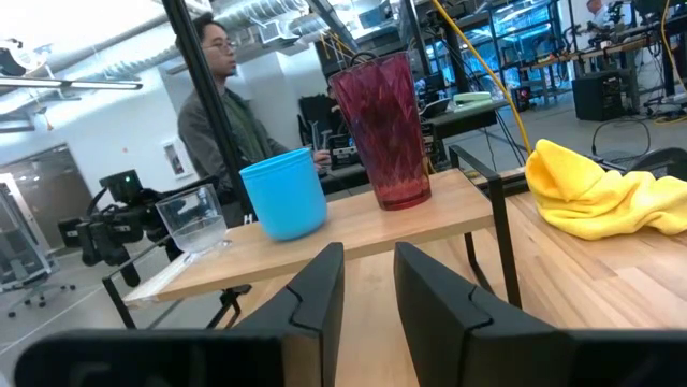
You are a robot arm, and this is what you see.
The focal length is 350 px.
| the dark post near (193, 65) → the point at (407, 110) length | 0.58 meters |
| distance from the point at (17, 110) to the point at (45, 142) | 0.48 meters |
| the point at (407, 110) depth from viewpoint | 0.36 meters |
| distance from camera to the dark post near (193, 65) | 0.75 meters |
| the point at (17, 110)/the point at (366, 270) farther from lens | the point at (17, 110) |
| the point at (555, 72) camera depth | 4.54 meters |
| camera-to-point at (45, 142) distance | 4.54 meters |
